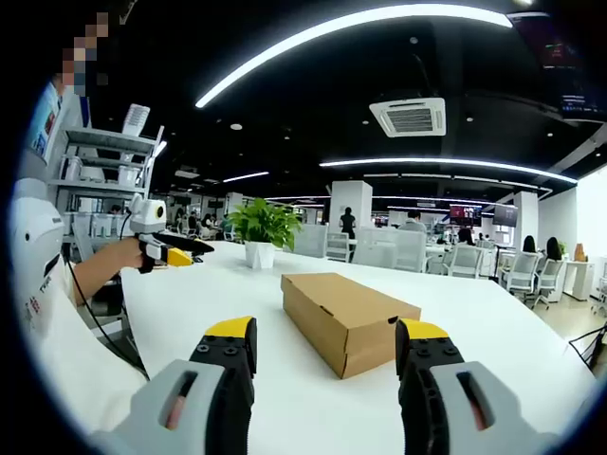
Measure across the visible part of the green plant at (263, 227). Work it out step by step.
Real size ≈ 16.6 cm
Edges: (261, 240), (268, 205)
Apparent size = √((268 − 261)² + (240 − 205)²) = 36 px
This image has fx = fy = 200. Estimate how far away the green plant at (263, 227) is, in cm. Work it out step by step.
Distance = focal length × real size / apparent size = 200 × 16.6 / 36 = 92.2 cm
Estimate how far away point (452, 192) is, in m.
4.843
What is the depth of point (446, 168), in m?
3.984
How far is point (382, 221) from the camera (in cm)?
509.8
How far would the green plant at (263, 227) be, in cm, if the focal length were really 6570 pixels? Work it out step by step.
Distance = focal length × real size / apparent size = 6570 × 16.6 / 36 = 3029.5 cm
